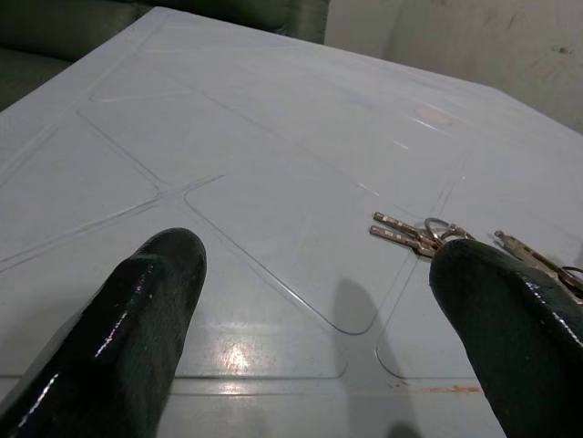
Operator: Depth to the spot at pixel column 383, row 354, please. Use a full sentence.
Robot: The scene depth at the spot at pixel column 383, row 354 is 132 millimetres.
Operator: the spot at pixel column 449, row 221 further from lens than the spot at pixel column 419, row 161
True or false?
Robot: false
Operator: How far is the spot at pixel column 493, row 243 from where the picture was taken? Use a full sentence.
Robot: The spot at pixel column 493, row 243 appears at a camera distance of 221 millimetres.
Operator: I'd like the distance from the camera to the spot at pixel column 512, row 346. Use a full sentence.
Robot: The camera sees the spot at pixel column 512, row 346 at a depth of 71 millimetres.
